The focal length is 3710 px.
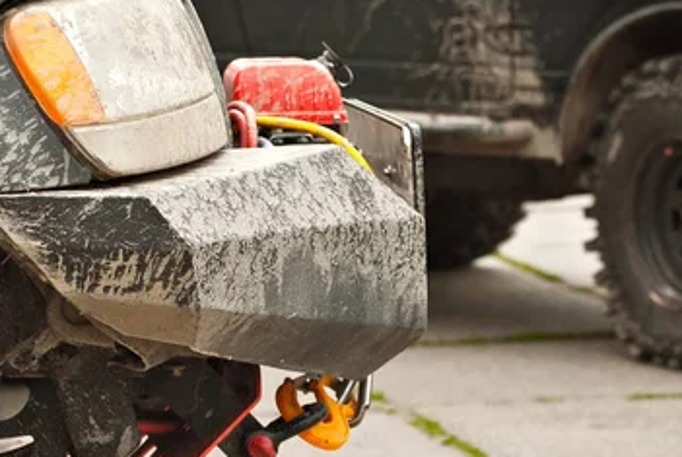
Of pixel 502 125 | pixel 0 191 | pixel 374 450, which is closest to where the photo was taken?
pixel 0 191

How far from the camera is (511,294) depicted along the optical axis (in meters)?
14.2

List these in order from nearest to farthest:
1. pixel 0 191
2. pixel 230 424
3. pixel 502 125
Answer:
pixel 0 191 < pixel 230 424 < pixel 502 125

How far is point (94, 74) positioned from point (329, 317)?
0.59m

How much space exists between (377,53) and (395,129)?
5928 mm

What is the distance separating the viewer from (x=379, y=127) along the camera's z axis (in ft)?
22.0

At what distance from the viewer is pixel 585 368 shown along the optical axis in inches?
473

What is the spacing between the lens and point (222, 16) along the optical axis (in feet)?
42.2

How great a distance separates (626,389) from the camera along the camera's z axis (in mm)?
11469

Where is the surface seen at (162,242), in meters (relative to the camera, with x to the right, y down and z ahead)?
(-0.24, 0.02, 5.01)

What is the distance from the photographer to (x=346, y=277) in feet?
18.3

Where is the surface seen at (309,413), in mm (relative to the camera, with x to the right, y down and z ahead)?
(-53, 314, 6318)

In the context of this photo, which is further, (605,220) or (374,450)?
(605,220)

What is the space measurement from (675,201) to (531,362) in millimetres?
705

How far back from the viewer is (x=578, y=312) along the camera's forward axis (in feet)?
44.6

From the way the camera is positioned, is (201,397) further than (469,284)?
No

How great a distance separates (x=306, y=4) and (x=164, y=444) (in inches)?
247

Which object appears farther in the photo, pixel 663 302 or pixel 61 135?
pixel 663 302

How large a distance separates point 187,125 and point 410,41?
6915mm

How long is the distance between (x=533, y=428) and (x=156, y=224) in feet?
18.8

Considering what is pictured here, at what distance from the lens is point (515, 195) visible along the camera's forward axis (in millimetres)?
13353

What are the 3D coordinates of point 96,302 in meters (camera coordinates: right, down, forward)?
(-0.33, 0.10, 5.07)

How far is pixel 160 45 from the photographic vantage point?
18.2 feet
